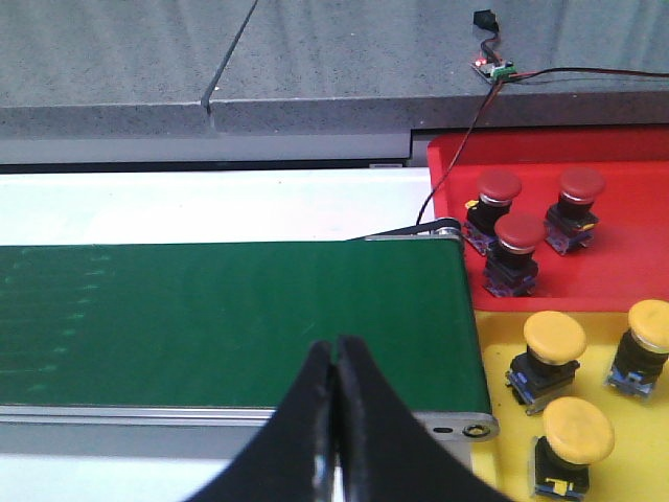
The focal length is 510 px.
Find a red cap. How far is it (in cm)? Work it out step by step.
Pixel: (498, 183)
Opposite edges: (477, 185), (521, 185)
Apparent span = 521 - 477 = 44 px
True span: about 3.6 cm
Distance = focal length * true span / apparent span = 510 * 3.6 / 44 = 41.7 cm
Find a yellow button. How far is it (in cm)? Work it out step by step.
Pixel: (579, 431)
Opposite edges: (555, 452), (598, 409)
Apparent span = sqrt((598 - 555)^2 + (452 - 409)^2) = 61 px
True span: about 3.6 cm
Distance = focal length * true span / apparent span = 510 * 3.6 / 61 = 30.1 cm
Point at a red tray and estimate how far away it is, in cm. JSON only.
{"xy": [623, 271], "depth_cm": 45.7}
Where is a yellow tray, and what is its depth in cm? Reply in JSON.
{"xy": [632, 475], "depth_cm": 33.5}
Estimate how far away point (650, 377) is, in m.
0.348
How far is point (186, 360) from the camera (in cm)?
34.7
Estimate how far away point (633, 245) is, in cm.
47.8
